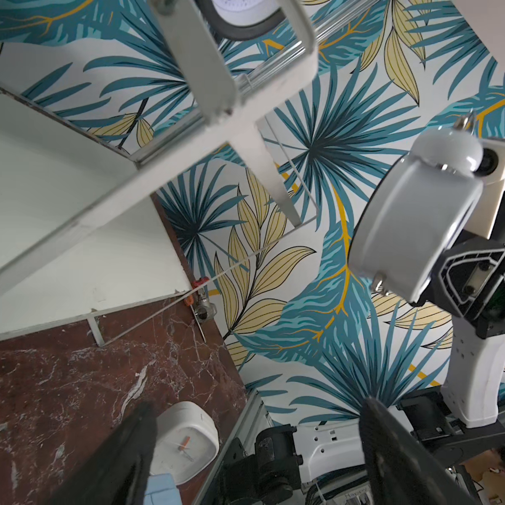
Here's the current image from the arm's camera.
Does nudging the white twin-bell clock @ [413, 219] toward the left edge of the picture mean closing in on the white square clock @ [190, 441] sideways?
yes
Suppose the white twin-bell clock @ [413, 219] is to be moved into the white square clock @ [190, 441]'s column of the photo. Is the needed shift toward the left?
yes
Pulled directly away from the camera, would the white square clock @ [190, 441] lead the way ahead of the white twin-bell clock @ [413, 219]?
yes
